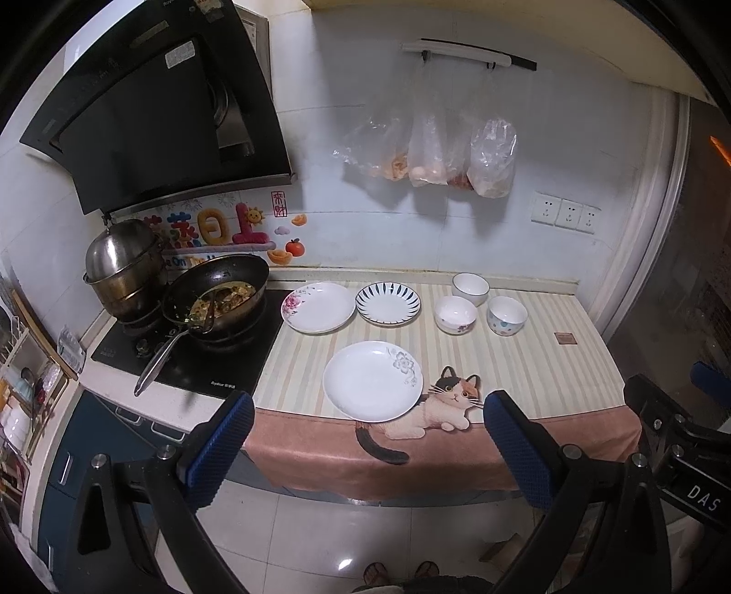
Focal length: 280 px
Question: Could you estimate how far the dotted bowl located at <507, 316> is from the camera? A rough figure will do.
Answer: approx. 74 cm

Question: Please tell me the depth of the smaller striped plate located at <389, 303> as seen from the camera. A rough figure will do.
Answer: approx. 81 cm

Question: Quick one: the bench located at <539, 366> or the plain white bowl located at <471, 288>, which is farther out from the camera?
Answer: the plain white bowl

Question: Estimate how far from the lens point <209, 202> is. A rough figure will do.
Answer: approx. 69 cm

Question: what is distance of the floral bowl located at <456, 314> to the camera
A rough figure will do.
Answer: approx. 76 cm

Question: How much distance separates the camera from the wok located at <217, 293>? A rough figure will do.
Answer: approx. 71 cm

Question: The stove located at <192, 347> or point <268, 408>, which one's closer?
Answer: point <268, 408>

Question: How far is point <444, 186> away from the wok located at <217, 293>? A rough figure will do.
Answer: approx. 69 cm

